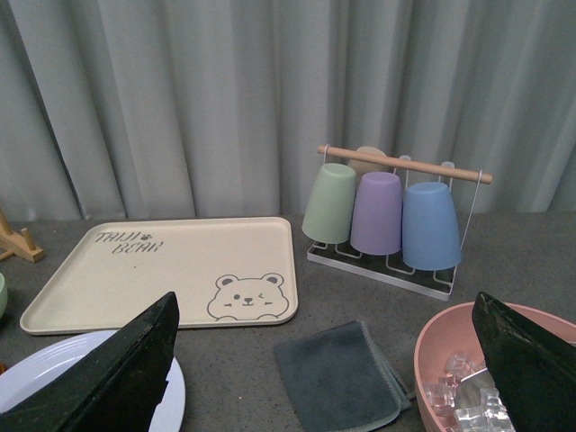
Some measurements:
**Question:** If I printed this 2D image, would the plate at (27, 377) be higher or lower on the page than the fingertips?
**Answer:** lower

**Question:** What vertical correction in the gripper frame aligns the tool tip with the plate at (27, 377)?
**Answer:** down by 11.0in

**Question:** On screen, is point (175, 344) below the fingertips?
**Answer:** yes

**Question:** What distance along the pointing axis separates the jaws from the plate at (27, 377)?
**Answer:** about 7.0in

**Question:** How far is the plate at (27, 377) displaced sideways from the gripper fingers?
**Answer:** left by 11.8in

